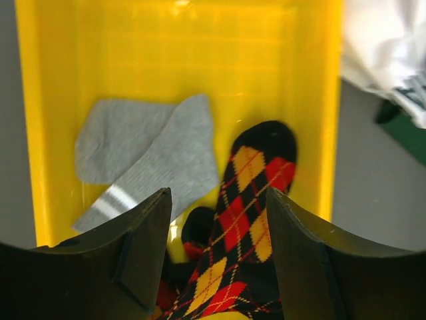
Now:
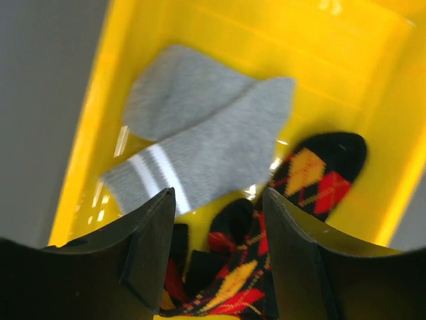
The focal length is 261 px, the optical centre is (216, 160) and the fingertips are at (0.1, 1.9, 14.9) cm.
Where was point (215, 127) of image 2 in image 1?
[156, 154]
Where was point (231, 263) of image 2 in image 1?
[201, 265]
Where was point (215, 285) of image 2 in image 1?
[189, 289]
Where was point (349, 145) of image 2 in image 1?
[276, 130]
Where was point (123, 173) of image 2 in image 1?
[89, 218]
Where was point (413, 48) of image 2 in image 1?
[303, 28]
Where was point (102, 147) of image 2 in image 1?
[62, 204]
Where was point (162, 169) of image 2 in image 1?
[125, 204]
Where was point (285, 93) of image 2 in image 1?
[201, 107]
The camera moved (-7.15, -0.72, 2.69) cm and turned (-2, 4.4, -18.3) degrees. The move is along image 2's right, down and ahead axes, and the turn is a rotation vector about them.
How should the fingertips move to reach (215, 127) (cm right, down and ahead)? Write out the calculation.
In image 1: (156, 154)
Lens distortion: small
Corrected for the turn = (156, 154) rotated by (2, -4.4, 18.3) degrees = (141, 123)
Shift in x = 141 - 215 = -74 px
Pixels from centre = 141 - 216 = -75 px
Depth = (focal length * move right - pixels from centre * move ahead) / shift = (261 * (-7.15) - (-75) * 2.69) / (-74) = (-1866.15 - (-201.75)) / (-74) = -1664.4 / (-74) = 22.5 cm
Right of the camera = (x - centre x) * depth / focal length = (215 - 216) * 22.5 / 261 = -0.1 cm
Down from the camera = (y - centre y) * depth / focal length = (127 - 160) * 22.5 / 261 = -2.8 cm
Offset = (right, down, depth) - fingertips = (-0.1, -2.8, 22.5) - (0.1, 1.9, 14.9) = (-0.2, -4.7, 7.6) cm
Is that point where the fingertips would close? no
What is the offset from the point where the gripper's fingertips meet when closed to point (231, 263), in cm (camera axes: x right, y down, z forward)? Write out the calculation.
In image 1: (201, 265)
Lens distortion: small
Corrected for the turn = (201, 265) rotated by (2, -4.4, 18.3) degrees = (151, 243)
Shift in x = 151 - 231 = -80 px
Pixels from centre = 151 - 216 = -65 px
Depth = (focal length * move right - pixels from centre * move ahead) / shift = (261 * (-7.15) - (-65) * 2.69) / (-80) = (-1866.15 - (-174.85)) / (-80) = -1691.3 / (-80) = 21.1 cm
Right of the camera = (x - centre x) * depth / focal length = (231 - 216) * 21.1 / 261 = 1.2 cm
Down from the camera = (y - centre y) * depth / focal length = (263 - 160) * 21.1 / 261 = 8.3 cm
Offset = (right, down, depth) - fingertips = (1.2, 8.3, 21.1) - (0.1, 1.9, 14.9) = (1.1, 6.4, 6.2) cm
Is that point where the fingertips would close? no
